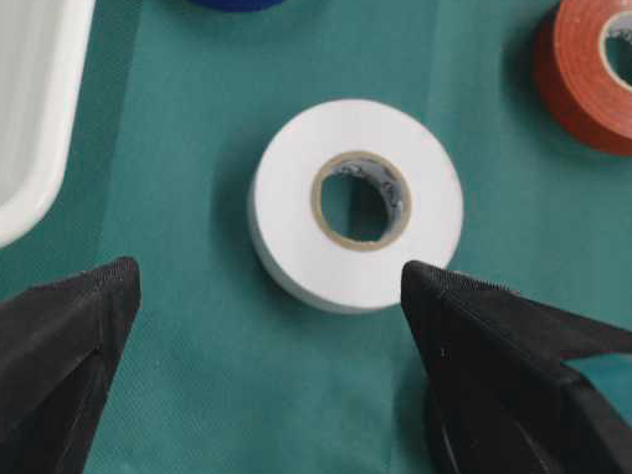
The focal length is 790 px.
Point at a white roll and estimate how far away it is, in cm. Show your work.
Position in the image: (359, 138)
Edge pixels: (269, 271), (436, 139)
Apparent span = sqrt((436 - 269)**2 + (271 - 139)**2) = 213 px
Actual span ~ 7.8 cm
Depth = focal length * actual span / apparent span = 790 * 7.8 / 213 = 28.9 cm
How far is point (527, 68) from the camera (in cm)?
31.9
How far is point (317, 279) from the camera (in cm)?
26.8
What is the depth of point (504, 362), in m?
0.110
